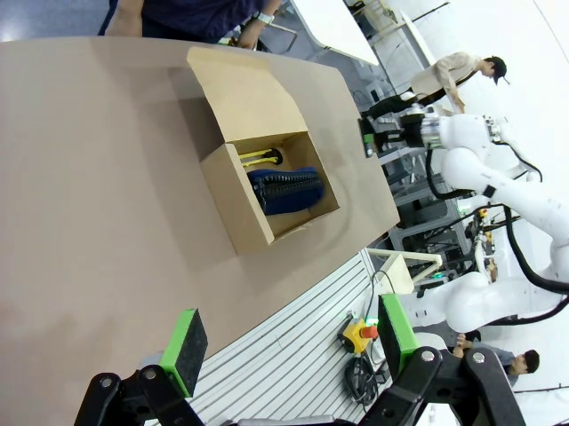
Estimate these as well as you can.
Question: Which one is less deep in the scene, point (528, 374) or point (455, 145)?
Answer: Point (455, 145).

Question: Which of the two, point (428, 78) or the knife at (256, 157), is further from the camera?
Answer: Point (428, 78).

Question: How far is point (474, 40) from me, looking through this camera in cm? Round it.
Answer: 284 centimeters.

